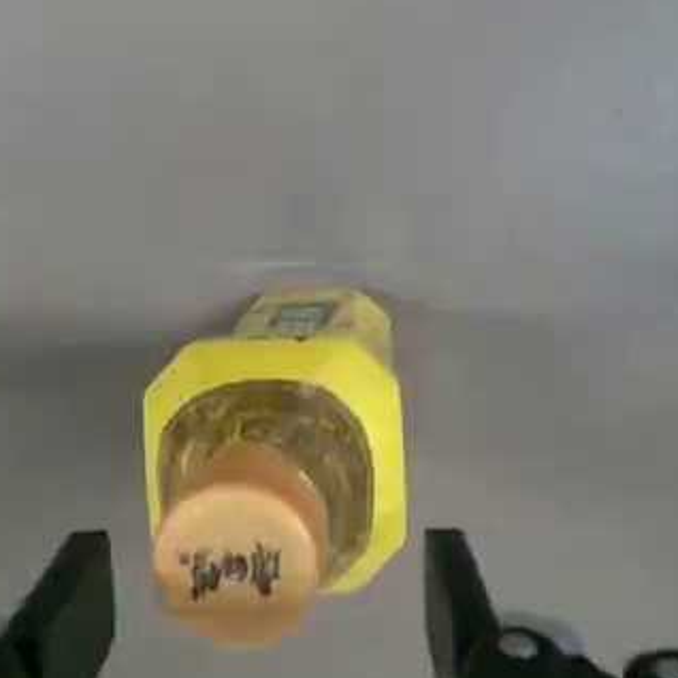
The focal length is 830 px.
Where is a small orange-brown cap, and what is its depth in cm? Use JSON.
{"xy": [241, 540], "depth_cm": 13.5}
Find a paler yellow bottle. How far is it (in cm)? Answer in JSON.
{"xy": [276, 455], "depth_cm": 14.9}
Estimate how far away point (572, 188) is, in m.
0.340
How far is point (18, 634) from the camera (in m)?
0.113
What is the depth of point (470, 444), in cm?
34.6
